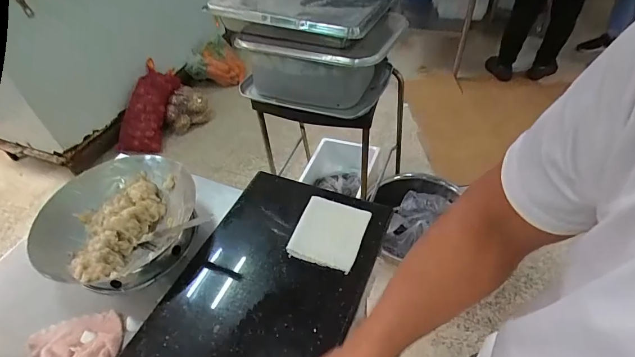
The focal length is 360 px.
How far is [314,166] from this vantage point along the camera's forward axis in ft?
6.24

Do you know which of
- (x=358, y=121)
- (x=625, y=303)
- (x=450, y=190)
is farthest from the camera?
(x=450, y=190)

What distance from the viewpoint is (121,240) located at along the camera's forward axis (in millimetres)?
696

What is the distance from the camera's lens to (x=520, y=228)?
35.6cm

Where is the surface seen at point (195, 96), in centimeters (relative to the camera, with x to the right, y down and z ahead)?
(-81.3, -54.7, 241.7)

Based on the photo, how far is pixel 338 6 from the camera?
3.356 feet

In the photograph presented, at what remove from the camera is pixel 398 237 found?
143.2cm

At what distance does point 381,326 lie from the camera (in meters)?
0.40

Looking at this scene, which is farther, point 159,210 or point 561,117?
point 159,210

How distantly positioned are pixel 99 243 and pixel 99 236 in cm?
2.1

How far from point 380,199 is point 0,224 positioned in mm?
2029

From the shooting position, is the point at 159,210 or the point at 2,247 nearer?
the point at 159,210

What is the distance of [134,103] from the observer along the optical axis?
2187 millimetres

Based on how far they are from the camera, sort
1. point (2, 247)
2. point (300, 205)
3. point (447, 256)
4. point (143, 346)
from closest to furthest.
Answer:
point (447, 256), point (143, 346), point (300, 205), point (2, 247)

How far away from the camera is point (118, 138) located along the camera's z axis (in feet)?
7.53

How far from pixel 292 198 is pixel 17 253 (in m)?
0.60

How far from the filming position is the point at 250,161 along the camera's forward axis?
216.4 centimetres

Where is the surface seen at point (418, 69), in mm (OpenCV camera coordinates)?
(698, -751, 2491)

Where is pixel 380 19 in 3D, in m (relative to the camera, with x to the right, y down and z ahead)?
(0.155, -0.392, 0.898)

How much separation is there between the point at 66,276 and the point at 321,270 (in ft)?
1.44

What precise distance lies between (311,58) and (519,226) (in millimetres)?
731

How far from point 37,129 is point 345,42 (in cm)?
188.0

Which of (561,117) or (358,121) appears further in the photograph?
(358,121)
